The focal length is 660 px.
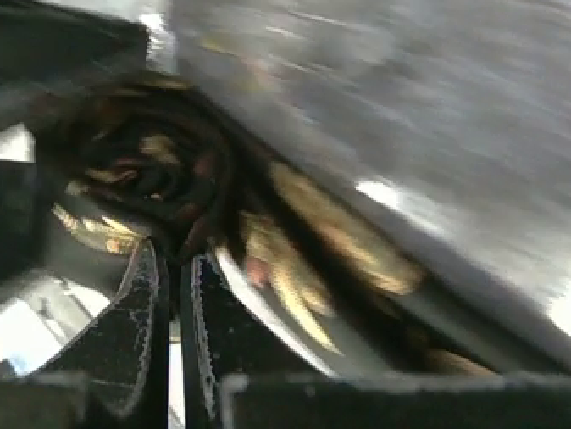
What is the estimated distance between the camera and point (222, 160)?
0.155 meters

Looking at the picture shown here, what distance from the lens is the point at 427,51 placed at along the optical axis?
102 mm

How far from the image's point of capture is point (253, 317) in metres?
0.101

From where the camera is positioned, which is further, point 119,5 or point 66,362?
point 119,5

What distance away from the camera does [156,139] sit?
0.156 metres

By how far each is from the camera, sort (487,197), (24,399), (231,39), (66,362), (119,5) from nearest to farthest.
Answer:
(24,399) < (66,362) < (487,197) < (231,39) < (119,5)

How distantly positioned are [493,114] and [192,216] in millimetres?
75

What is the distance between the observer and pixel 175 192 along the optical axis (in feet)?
0.512

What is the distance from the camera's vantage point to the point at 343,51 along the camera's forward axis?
11.5 cm

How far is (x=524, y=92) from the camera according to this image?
0.096 metres

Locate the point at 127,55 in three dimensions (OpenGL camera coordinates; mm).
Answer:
(-34, 34, -137)

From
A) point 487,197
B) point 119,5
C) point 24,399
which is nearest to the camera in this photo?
point 24,399

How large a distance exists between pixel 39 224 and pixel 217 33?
0.075 meters

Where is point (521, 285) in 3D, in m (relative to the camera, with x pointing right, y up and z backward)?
(0.039, -0.012, -0.118)

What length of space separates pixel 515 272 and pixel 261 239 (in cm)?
5.9

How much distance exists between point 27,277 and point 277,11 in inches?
3.71

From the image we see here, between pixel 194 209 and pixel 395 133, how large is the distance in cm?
5.6

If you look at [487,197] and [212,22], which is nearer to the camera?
[487,197]

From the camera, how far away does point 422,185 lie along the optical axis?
120 millimetres

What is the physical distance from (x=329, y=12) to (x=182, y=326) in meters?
0.057

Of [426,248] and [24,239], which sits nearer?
[426,248]

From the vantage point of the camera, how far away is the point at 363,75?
4.51 inches

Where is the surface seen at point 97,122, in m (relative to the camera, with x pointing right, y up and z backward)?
(-0.046, 0.022, -0.157)
